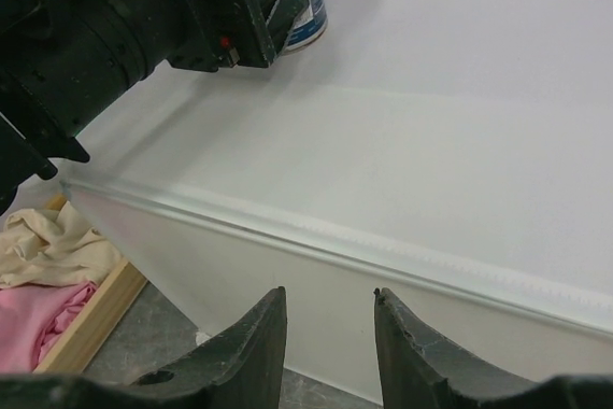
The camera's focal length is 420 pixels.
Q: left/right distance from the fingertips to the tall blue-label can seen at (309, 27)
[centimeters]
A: Left by 1.8 centimeters.
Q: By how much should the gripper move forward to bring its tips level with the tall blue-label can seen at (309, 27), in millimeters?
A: 283 millimeters.
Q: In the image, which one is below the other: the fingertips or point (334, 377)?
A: Point (334, 377).
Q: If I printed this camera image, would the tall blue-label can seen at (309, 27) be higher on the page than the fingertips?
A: Yes.
